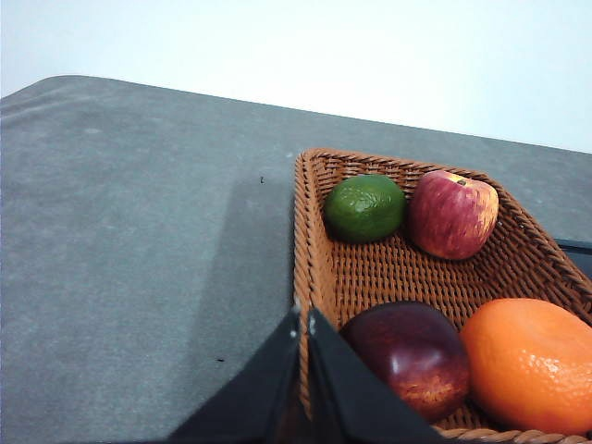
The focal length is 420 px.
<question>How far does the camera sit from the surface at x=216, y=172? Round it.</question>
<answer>Estimated at 47 centimeters.</answer>
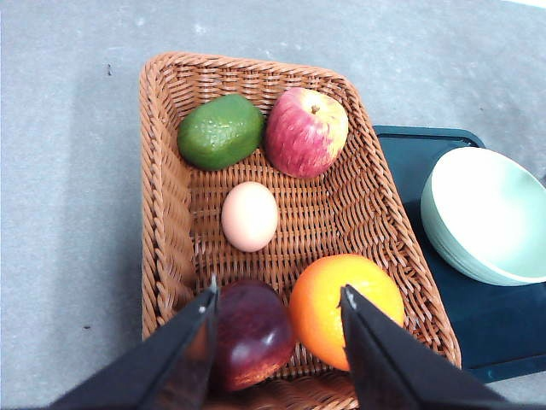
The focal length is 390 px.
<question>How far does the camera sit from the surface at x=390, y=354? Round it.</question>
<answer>Estimated at 8 centimeters.</answer>
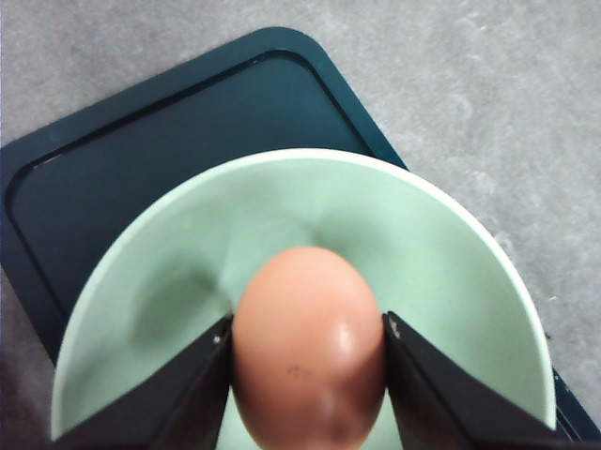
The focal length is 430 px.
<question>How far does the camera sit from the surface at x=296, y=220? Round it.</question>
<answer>Estimated at 16 centimeters.</answer>
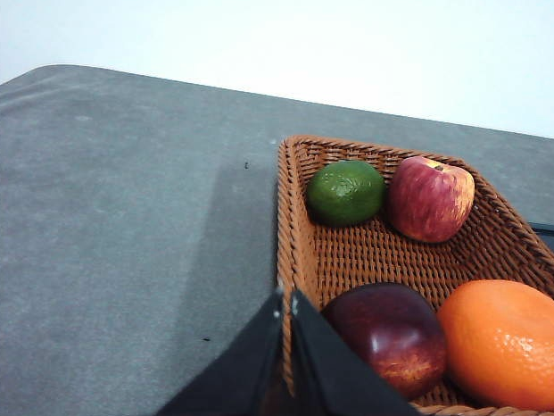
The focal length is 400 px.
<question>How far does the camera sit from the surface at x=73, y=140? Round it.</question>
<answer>Estimated at 46 centimeters.</answer>
